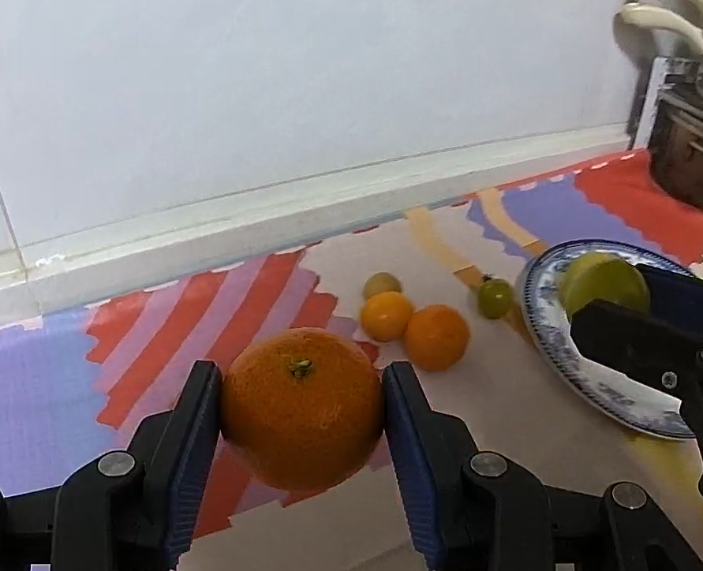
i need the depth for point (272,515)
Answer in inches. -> 8.7 in.
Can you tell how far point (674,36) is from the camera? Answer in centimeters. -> 53.5 cm.
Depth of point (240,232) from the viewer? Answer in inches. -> 13.8 in.
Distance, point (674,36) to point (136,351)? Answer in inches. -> 31.0 in.
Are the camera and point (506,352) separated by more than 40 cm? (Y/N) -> N.
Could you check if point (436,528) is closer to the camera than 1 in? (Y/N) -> N.
